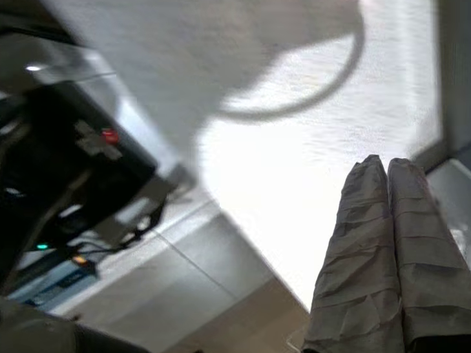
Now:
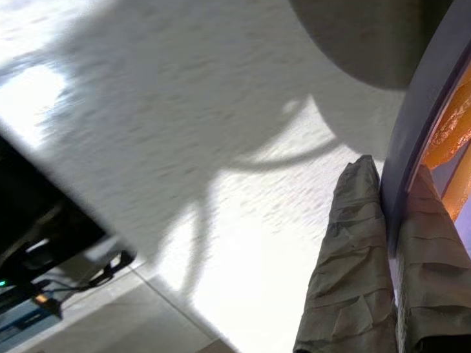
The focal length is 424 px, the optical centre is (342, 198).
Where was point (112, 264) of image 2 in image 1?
[140, 227]
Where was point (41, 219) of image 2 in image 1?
[73, 184]
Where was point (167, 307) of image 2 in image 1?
[192, 269]
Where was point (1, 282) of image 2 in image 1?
[42, 245]
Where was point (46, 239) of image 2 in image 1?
[79, 205]
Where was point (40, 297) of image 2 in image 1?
[79, 258]
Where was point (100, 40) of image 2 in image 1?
out of view
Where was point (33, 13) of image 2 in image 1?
out of view
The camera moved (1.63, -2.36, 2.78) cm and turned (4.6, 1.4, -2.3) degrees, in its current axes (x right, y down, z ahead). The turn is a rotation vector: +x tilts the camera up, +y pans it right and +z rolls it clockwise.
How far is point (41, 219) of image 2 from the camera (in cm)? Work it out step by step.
In image 1: (73, 184)
Lens distortion: small
With the camera's turn undone = (73, 184) rotated by (-4.6, -1.4, 2.3) degrees = (58, 207)
Parallax in x = 58 - 41 = 17 px
Pixels from centre = 58 - 342 = -284 px
Depth = (focal length × move right - pixels from centre × move ahead) / parallax = (424 × 1.63 - (-284) × 2.78) / 17 = (691.12 - (-789.52)) / 17 = 1480.64 / 17 = 87.1 cm
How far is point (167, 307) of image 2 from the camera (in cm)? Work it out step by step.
In image 1: (192, 269)
Lens distortion: small
With the camera's turn undone = (192, 269) rotated by (-4.6, -1.4, 2.3) degrees = (174, 299)
Parallax in y = 299 - 307 = -8 px, too small to triangulate
Depth by eye ≈ 155.0 cm
